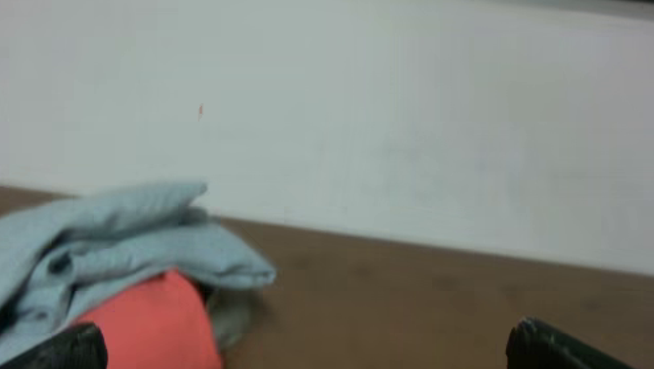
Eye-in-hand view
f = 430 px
closest between the spot at (231, 295) and the spot at (547, 48): spot at (231, 295)
the spot at (143, 228) distance from the spot at (172, 292) (meters): 0.060
camera-to-spot at (143, 228) distance (meters): 0.315
the spot at (175, 216) camera range (meters): 0.339
the spot at (163, 19) depth (meters): 0.569
the spot at (172, 292) distance from viewpoint (meters): 0.286
est. distance the spot at (175, 216) to the spot at (547, 48) (meters): 0.505
d(the spot at (231, 295), the spot at (163, 19)) (meters): 0.383
